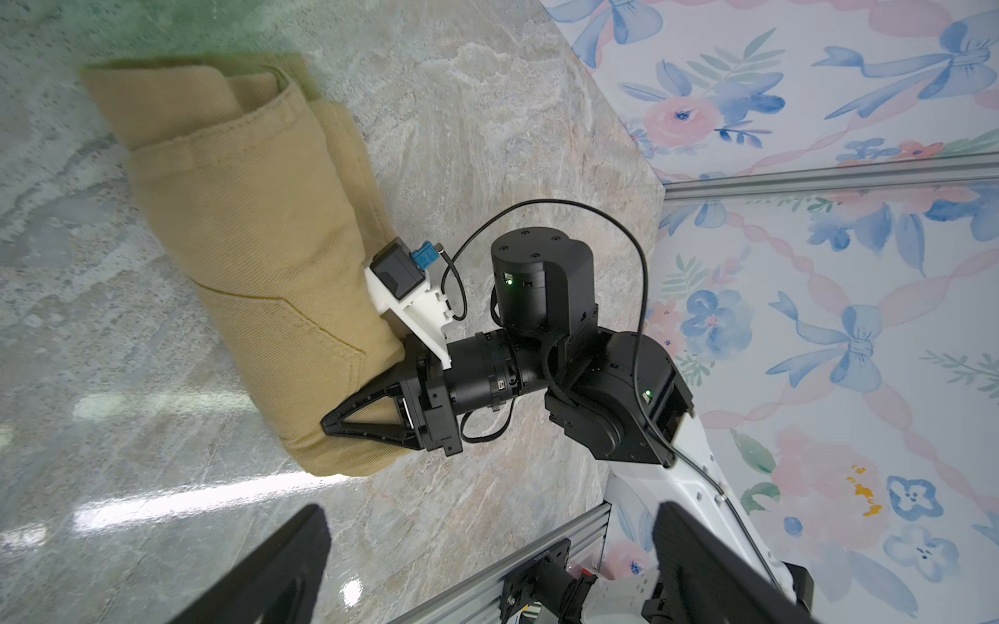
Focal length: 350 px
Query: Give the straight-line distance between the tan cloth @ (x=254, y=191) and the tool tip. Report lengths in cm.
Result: 17.5cm
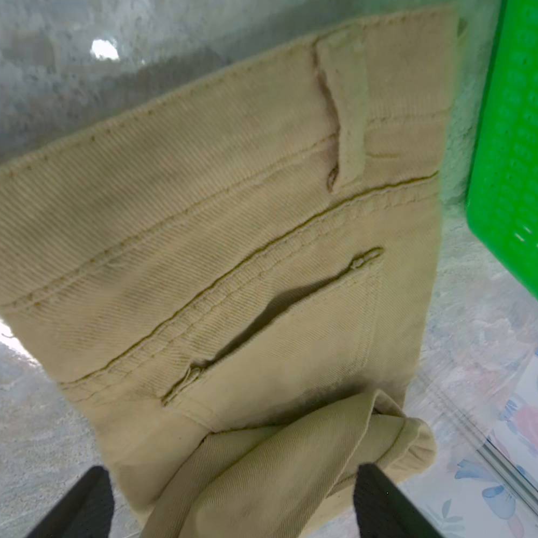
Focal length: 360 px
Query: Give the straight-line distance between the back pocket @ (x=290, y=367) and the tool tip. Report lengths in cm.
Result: 10.1cm
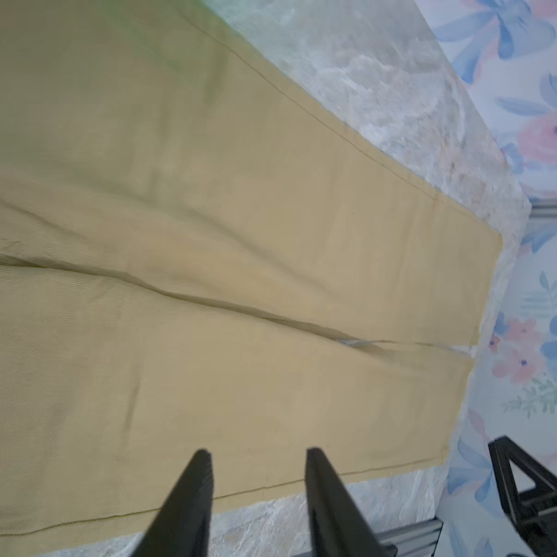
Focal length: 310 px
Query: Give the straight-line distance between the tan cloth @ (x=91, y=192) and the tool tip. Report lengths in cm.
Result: 21.4cm
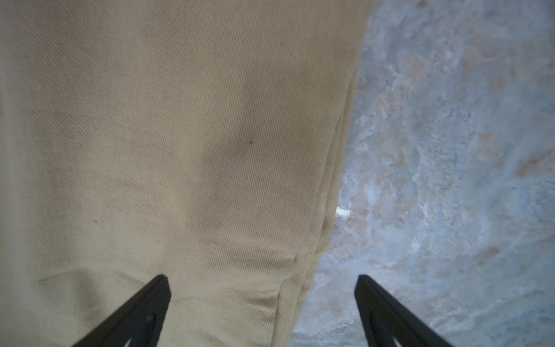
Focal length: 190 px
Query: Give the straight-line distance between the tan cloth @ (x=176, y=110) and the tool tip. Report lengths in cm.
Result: 10.1cm
